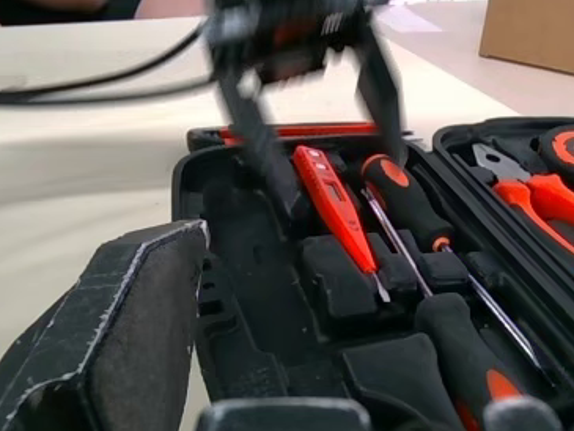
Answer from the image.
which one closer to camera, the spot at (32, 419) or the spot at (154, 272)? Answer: The spot at (32, 419)
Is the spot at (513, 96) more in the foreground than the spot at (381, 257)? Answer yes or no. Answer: No
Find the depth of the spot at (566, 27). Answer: 55.5 cm
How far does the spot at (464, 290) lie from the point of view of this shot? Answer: 25.9 cm
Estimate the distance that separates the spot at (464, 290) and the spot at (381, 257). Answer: 3.9 cm
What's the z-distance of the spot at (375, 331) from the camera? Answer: 25.2 cm
